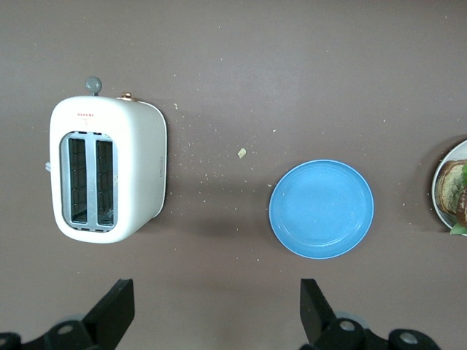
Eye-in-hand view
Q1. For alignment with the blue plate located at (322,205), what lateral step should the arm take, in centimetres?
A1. 17.9 centimetres to the right.

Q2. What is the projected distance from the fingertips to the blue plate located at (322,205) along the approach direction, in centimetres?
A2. Approximately 39.1 centimetres.

